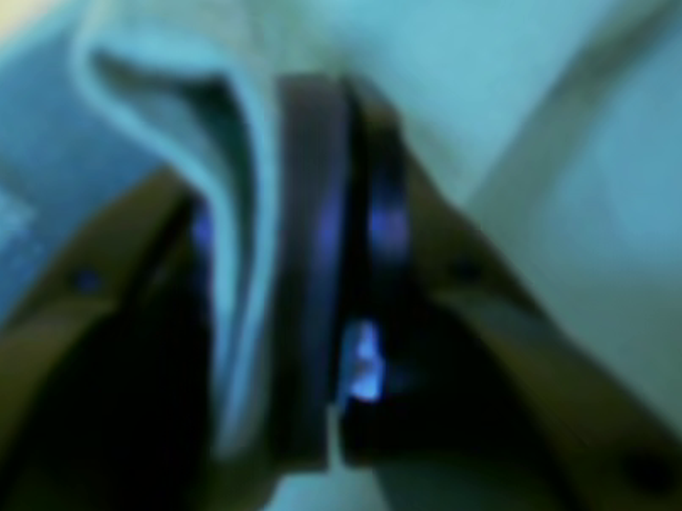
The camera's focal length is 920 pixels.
| measured distance the point at 598,486 to the point at 75,114 (cm) | 10 |
| measured distance the point at 523,90 to the point at 330,36 (cm) | 4 |
| measured distance the point at 38,395 to the point at 510,171 (cm) | 12 |
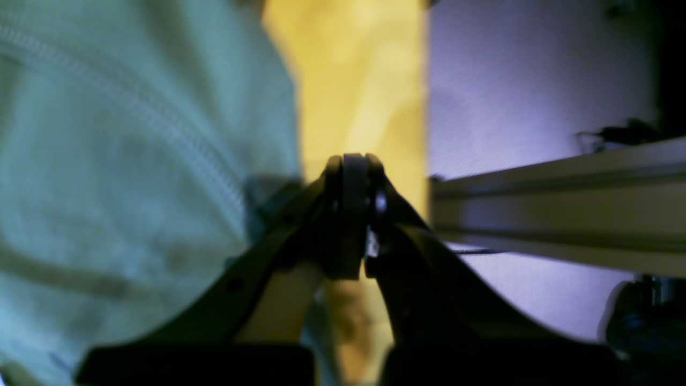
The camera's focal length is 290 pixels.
| measured distance the point at 53,43 to the point at 248,24 (cm) | 8 |
| measured distance the point at 59,37 to the point at 269,30 (cm) | 8 |
| measured distance the point at 56,96 to the point at 410,158 (cm) | 16 |
